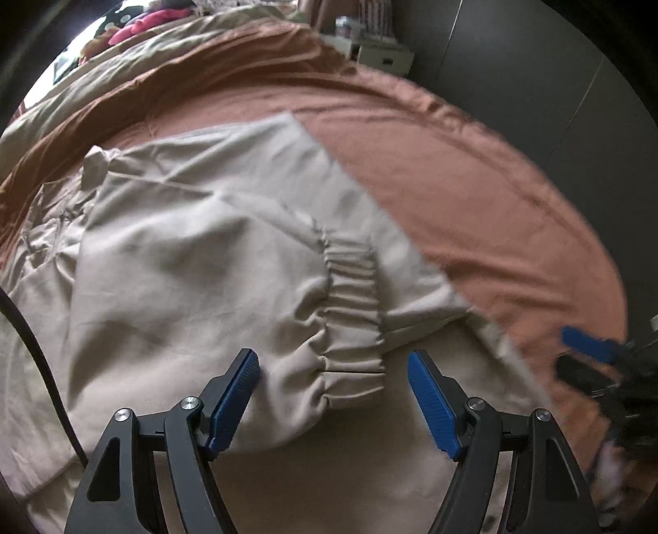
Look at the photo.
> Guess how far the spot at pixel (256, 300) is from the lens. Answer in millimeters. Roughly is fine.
129
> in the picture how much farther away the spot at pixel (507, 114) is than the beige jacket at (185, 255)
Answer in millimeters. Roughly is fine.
619
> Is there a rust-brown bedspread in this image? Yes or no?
Yes.
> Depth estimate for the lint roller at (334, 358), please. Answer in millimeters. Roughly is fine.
No lint roller in this image.
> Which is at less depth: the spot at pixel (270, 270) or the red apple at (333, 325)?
Not in this picture.
